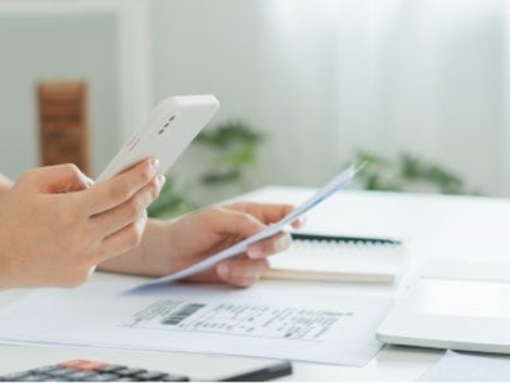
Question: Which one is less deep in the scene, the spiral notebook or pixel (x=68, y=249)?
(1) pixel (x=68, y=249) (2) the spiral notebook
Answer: (1) pixel (x=68, y=249)

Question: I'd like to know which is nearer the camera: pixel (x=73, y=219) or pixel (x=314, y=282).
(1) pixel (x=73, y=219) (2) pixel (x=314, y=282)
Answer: (1) pixel (x=73, y=219)

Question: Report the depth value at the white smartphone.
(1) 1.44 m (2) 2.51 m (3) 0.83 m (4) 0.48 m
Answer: (1) 1.44 m

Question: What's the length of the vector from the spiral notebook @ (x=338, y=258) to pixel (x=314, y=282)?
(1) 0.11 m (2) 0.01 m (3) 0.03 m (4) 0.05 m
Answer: (4) 0.05 m

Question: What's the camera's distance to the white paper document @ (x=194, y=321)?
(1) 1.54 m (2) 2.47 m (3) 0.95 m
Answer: (1) 1.54 m

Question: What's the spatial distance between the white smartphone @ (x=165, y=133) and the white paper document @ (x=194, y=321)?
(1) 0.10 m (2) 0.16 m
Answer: (2) 0.16 m

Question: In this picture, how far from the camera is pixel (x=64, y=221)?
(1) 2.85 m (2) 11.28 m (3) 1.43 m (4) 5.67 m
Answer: (3) 1.43 m

